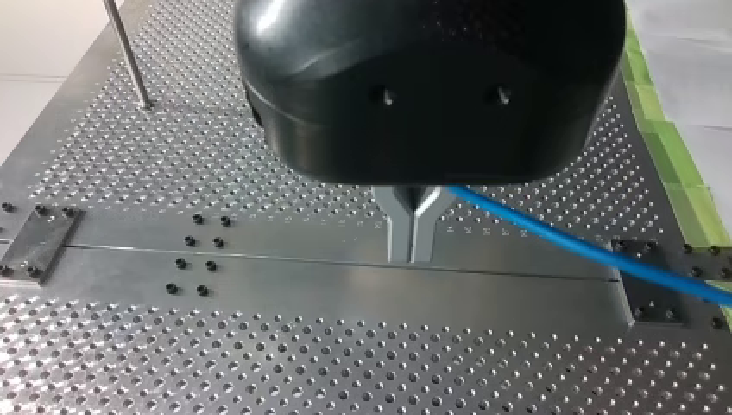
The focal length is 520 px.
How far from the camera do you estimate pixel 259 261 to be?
54.2 cm

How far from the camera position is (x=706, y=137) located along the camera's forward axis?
68.6 cm

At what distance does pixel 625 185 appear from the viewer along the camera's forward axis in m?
0.624

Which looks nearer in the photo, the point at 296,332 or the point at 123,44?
the point at 296,332

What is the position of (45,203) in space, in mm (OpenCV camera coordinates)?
(-364, -23, 587)

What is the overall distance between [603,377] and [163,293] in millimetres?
418

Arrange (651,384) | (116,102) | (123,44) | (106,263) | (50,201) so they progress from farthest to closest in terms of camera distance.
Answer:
1. (116,102)
2. (123,44)
3. (50,201)
4. (106,263)
5. (651,384)

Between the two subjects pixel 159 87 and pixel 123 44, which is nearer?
pixel 123 44

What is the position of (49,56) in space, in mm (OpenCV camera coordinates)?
(-1092, -567, 1777)

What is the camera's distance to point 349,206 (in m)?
0.594

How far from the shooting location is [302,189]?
61.1cm

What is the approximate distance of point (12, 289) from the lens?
0.513 meters

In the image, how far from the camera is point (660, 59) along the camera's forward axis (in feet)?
2.649

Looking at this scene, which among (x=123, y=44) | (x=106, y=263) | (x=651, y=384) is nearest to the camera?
(x=651, y=384)

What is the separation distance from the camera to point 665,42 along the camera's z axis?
33.07 inches

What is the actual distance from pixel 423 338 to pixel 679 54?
658 mm

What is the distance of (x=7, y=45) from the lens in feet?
5.747

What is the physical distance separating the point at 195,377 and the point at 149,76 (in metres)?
0.474

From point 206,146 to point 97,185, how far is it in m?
0.131

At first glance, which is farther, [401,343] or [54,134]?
[54,134]

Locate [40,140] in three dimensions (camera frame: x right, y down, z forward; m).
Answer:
(-0.412, -0.103, 0.655)

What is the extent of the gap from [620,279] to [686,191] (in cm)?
17.4

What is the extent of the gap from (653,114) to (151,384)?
0.689m
